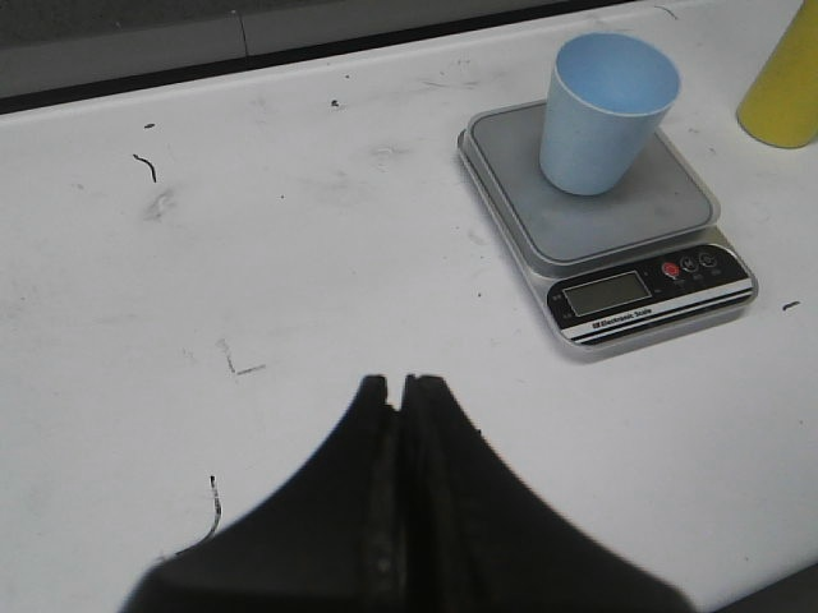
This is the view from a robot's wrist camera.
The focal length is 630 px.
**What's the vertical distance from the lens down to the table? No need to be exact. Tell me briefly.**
It's 353 millimetres up.

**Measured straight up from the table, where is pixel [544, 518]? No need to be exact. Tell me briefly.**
Its height is 278 millimetres.

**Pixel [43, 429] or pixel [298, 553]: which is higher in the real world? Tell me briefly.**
It's pixel [298, 553].

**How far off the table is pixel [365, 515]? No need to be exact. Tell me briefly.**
Its height is 279 millimetres.

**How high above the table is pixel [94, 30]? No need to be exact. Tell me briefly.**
Its height is 56 millimetres.

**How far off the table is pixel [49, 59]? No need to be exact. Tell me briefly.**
It's 36 millimetres up.

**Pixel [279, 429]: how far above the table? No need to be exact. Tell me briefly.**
It's 0 millimetres up.

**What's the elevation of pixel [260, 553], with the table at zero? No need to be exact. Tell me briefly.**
Its height is 285 millimetres.

